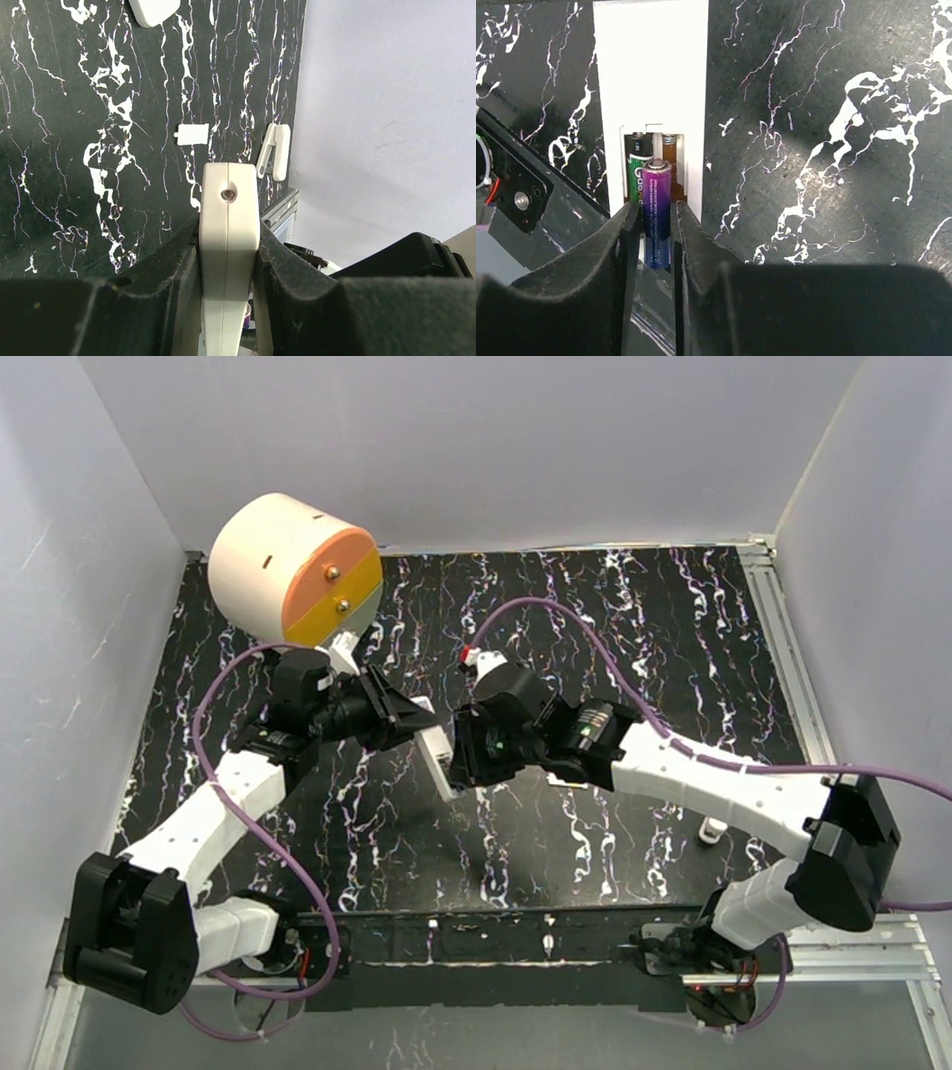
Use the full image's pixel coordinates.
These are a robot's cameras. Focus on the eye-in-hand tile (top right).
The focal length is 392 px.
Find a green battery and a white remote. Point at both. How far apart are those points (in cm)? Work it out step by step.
Green battery: at (637, 180), depth ≈ 14.0 cm
White remote: at (650, 61), depth ≈ 12.2 cm
Gap in the image plane ≈ 3.8 cm
Depth gap = 14.0 - 12.2 = 1.8 cm
Total distance = sqrt(gap in the image plane^2 + depth gap^2) = sqrt(3.8^2 + 1.8^2) = 4.2 cm
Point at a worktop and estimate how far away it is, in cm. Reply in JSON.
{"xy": [848, 79], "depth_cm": 25.7}
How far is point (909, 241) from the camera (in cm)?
25.9
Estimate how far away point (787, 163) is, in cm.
28.5
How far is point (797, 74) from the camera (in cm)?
27.1
